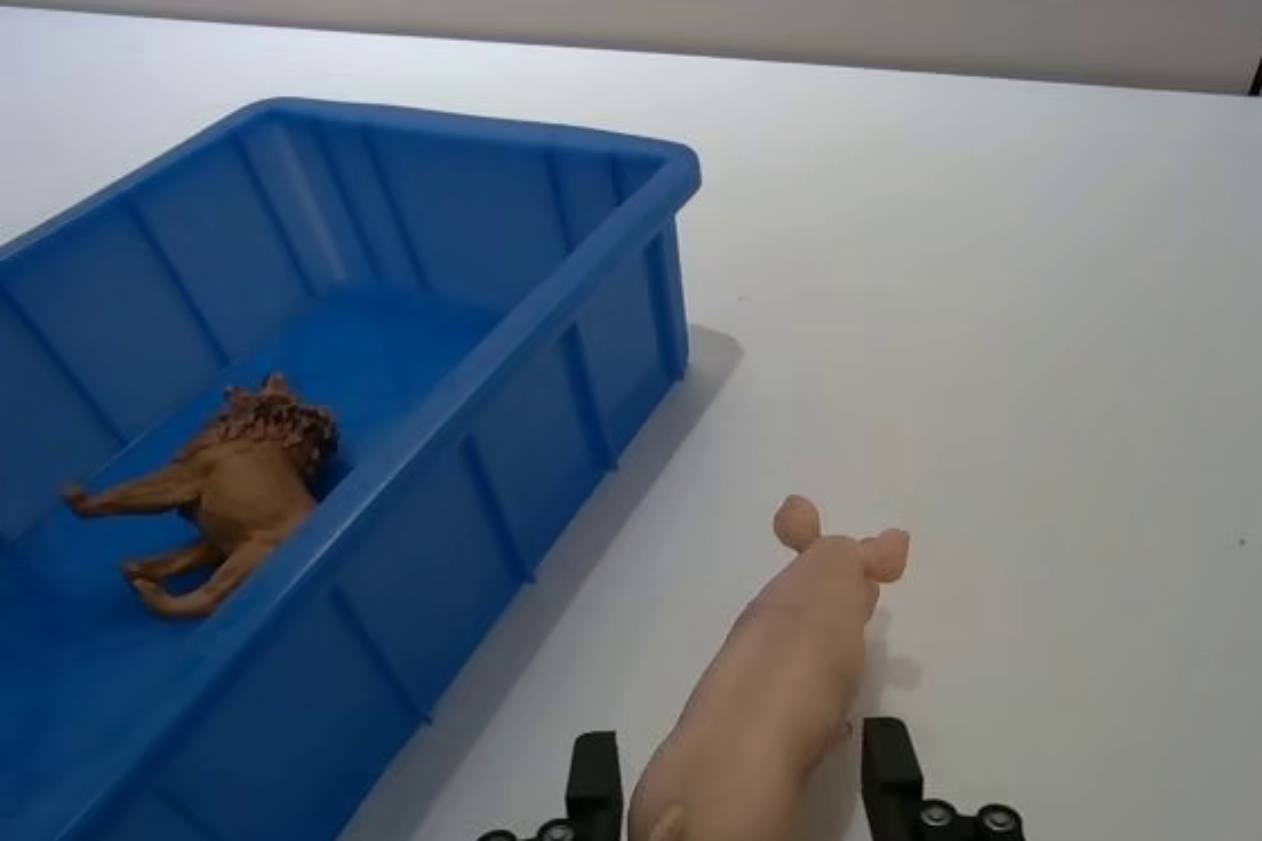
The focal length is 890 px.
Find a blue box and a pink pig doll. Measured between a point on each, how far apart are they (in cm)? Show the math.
Blue box: at (451, 129), depth ≈ 29.0 cm
Pink pig doll: at (777, 666), depth ≈ 17.1 cm
Offset across the image ≈ 18.7 cm
Depth offset = 29.0 - 17.1 = 11.9 cm
Distance = √(offset across the image² + depth offset²) = √(18.7² + 11.9²) = 22.2 cm
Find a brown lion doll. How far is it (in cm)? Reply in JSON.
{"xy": [223, 489], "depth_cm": 23.7}
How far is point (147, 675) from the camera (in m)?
0.236
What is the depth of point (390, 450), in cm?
18.4
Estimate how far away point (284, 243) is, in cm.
33.1
